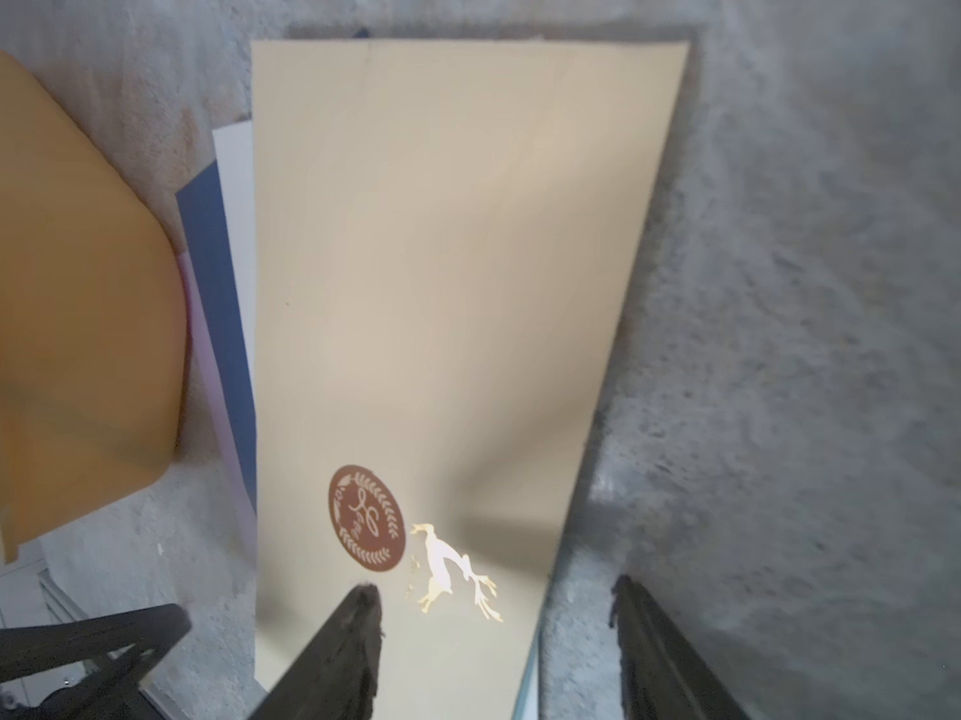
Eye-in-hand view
As seen in the photo, from the gold deer the gripper is off to the right.
Toward the cream envelope, the gold deer must move in the image in this vertical direction: up.
